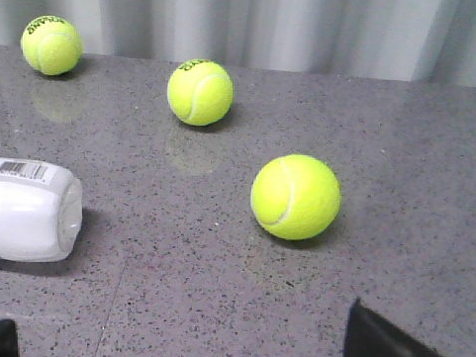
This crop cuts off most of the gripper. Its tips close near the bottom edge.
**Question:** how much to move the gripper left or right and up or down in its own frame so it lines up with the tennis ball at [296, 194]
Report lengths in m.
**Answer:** right: 0.085 metres, down: 0.039 metres

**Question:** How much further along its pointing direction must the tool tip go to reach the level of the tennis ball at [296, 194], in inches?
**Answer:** 9.4 inches

